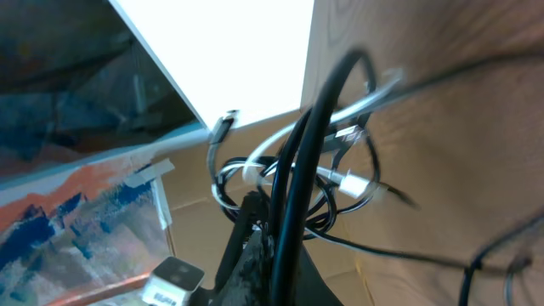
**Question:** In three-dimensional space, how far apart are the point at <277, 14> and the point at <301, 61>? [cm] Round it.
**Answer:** approximately 21cm

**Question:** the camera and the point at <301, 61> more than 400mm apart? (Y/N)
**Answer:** Y

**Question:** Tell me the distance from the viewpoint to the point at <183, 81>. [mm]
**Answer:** approximately 703mm

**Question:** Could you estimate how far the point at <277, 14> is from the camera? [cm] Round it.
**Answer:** approximately 57cm

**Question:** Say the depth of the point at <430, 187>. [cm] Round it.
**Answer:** approximately 36cm

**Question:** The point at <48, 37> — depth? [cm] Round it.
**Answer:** approximately 119cm

